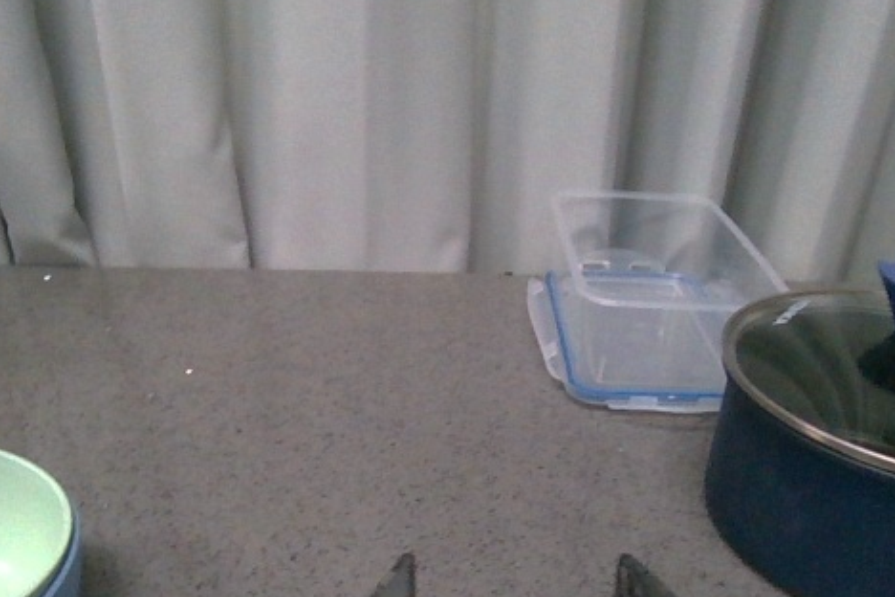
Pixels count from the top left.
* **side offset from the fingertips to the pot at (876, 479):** right 16.6 centimeters
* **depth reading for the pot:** 30.0 centimeters
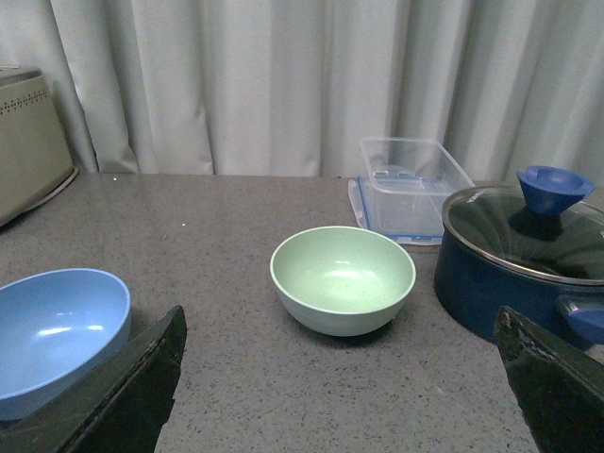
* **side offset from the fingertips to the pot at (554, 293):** right 19.1 centimeters
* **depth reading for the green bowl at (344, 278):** 41.7 centimeters
